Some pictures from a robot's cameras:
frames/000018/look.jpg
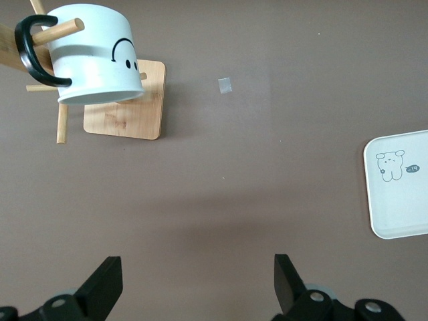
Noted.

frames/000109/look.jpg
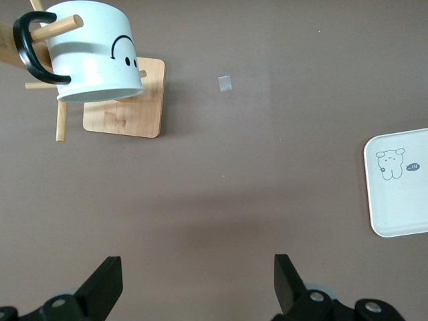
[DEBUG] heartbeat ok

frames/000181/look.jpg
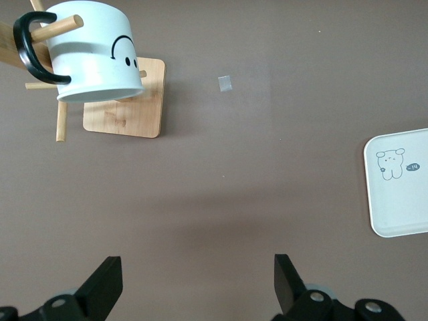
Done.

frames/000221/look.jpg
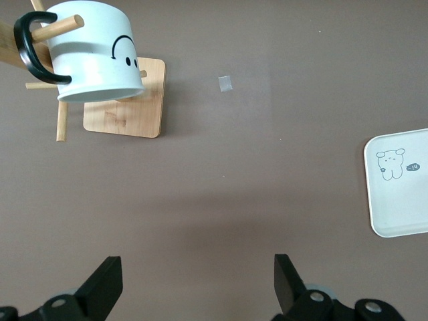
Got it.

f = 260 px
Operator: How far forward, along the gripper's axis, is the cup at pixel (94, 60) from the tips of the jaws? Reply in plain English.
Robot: In the gripper's forward direction, the gap from the tips to the cup at pixel (94, 60) measures 105 mm.
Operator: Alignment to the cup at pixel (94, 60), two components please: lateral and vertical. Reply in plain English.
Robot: The planar move that aligns the end effector with the cup at pixel (94, 60) is 111 mm to the left and 156 mm up.
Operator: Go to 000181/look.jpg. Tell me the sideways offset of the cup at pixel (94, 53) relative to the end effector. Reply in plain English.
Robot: The lateral move that lines the hand up with the cup at pixel (94, 53) is 110 mm to the left.
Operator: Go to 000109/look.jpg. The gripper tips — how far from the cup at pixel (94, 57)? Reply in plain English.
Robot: The cup at pixel (94, 57) is located 220 mm from the end effector's fingertips.
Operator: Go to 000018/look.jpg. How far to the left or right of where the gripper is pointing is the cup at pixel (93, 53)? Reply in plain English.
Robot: Relative to the jaws, the side-to-side position of the cup at pixel (93, 53) is 111 mm to the left.
